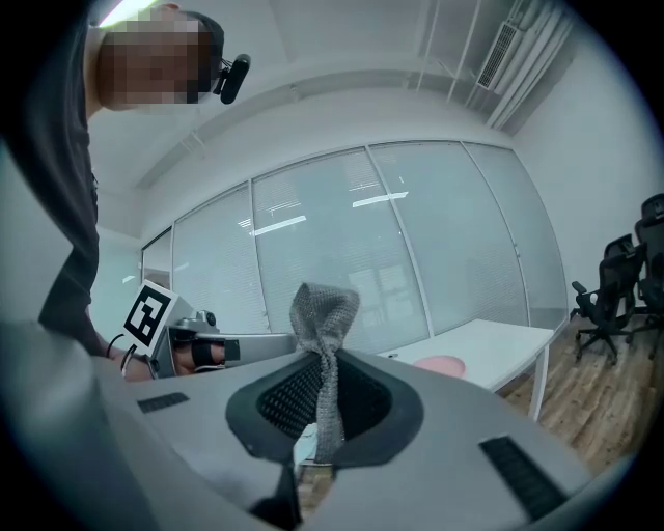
Operator: Which is farther out, the plate @ 445,364 or the cloth @ 323,312?
Robot: the plate
Operator: Tell me the distance from the viewpoint to the spot at 306,236.
Robot: 1.072 m
Operator: Can you tell if the spot at 297,324 is more than 0.07 m away from the camera? Return a boolean.
Robot: true
